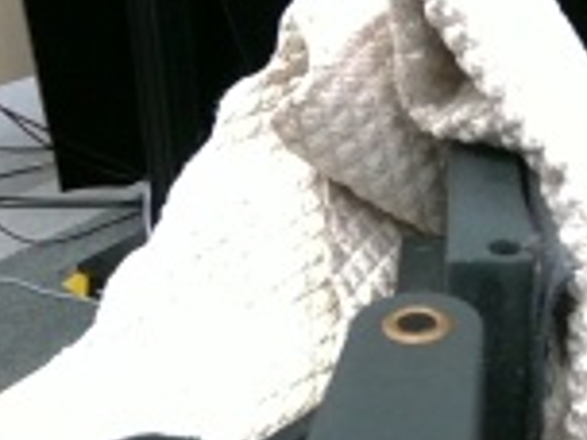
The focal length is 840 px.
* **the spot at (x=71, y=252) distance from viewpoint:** 1.87 meters.
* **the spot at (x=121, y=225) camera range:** 1.95 meters.
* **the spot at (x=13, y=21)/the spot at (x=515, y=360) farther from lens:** The spot at (x=13, y=21).
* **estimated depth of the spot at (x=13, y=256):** 1.88 meters.
